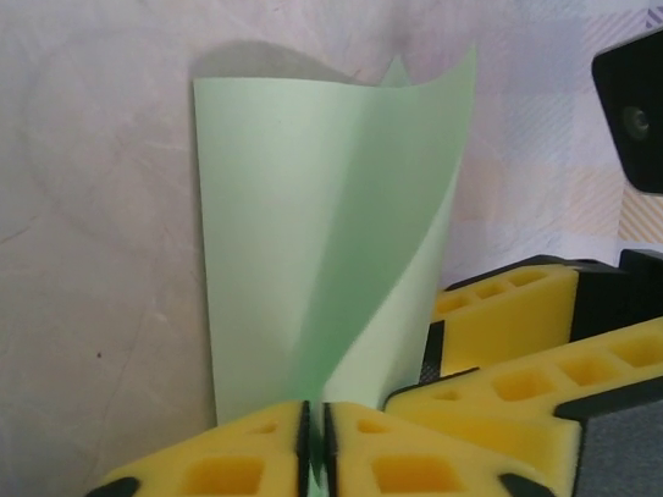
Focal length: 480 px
[request] Is the arm lined up on the paper plane at pixel (297,231), give or take 0.5 inches? True or false?
[reply] False.
